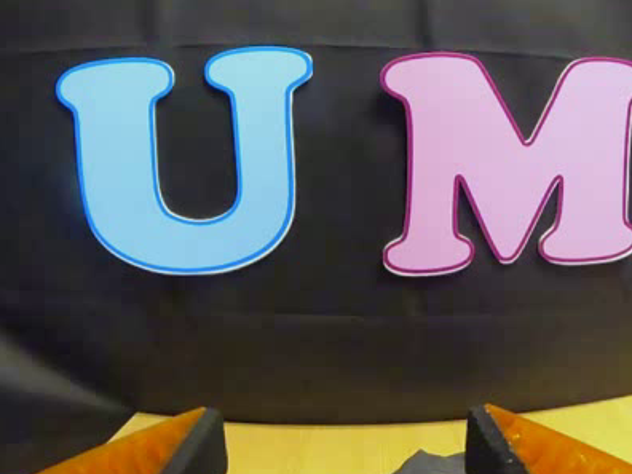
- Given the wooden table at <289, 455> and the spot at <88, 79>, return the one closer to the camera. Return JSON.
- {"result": "spot at <88, 79>"}
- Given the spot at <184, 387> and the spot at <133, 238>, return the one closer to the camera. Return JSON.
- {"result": "spot at <133, 238>"}
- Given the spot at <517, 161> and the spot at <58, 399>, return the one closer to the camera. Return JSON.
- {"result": "spot at <517, 161>"}
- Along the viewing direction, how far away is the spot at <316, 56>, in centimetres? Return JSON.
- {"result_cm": 58.3}
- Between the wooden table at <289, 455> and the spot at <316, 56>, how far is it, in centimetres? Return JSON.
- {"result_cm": 63.4}
